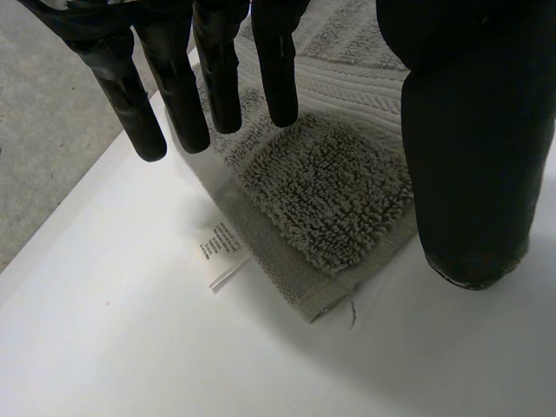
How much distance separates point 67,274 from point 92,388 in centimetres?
12.9

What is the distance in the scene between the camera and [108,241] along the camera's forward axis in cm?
25.1

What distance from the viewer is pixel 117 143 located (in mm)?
501

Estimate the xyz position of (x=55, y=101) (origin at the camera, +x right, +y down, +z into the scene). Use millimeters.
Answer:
(-323, -160, 489)

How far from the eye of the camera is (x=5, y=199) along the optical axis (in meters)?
0.474

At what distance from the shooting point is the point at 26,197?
0.488 m

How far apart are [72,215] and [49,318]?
0.200 metres

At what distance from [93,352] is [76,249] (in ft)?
0.418

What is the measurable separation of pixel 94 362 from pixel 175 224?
0.086 m

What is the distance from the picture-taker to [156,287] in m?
0.186

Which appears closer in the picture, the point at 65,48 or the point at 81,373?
the point at 81,373

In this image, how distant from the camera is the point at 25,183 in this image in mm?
485

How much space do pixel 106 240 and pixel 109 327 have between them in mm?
86

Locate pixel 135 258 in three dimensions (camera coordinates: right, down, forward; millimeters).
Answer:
(-91, 30, 217)

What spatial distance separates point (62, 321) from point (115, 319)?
65 mm

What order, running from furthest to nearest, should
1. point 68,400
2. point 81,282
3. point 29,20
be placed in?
point 29,20 > point 81,282 > point 68,400

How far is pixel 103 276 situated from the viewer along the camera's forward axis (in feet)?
0.744

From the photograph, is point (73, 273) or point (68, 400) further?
point (73, 273)

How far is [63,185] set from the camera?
1.680ft

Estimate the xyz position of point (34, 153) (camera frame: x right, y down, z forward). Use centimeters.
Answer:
(-35.1, -8.3, 48.4)

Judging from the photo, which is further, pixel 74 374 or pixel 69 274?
pixel 69 274

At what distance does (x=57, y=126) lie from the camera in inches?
19.52

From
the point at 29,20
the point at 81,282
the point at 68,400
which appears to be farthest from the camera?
the point at 29,20
